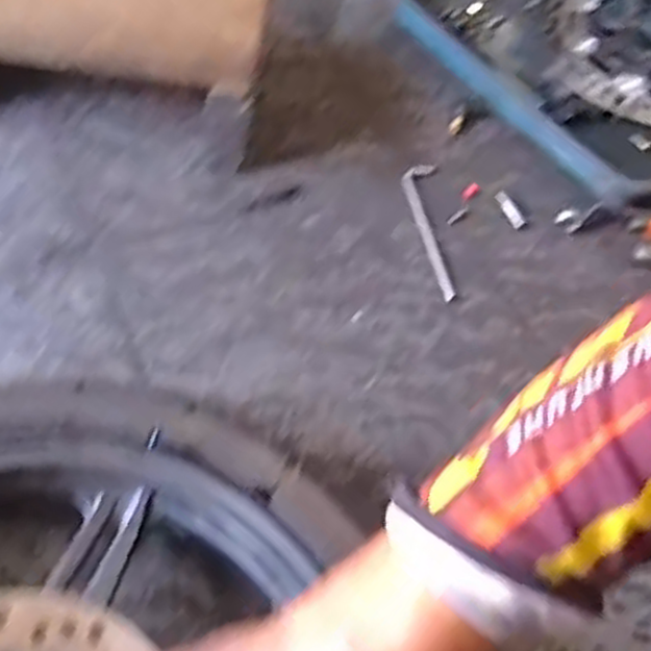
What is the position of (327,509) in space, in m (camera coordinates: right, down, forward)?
(0.000, 0.106, 0.482)

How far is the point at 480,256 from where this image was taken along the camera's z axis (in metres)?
0.709

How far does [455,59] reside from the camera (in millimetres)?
800

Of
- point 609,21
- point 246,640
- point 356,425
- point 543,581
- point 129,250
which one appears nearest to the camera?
point 543,581

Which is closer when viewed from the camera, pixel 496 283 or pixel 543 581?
pixel 543 581

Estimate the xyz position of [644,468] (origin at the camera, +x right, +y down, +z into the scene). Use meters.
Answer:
(0.096, 0.043, 0.261)

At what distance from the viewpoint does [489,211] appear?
735mm

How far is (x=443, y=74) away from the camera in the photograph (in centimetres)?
81.0

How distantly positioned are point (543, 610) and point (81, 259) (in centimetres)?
47.4

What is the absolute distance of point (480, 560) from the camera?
276 mm

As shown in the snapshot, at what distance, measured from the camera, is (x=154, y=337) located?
0.617 m

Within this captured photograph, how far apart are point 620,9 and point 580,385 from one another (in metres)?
0.714

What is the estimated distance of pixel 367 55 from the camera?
0.828 m

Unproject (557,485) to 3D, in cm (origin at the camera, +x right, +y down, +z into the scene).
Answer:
(7.3, 5.0, 27.0)

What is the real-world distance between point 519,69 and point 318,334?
384mm

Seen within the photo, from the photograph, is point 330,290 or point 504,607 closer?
point 504,607

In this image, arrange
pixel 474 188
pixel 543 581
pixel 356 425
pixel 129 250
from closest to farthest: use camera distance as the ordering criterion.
pixel 543 581, pixel 356 425, pixel 129 250, pixel 474 188

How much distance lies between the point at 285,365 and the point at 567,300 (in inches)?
9.32

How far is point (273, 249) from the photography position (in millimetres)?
673

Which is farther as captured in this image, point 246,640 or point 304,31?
point 304,31

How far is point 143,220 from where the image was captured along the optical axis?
2.215ft

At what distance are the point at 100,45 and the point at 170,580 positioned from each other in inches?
15.73

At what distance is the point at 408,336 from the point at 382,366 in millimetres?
39
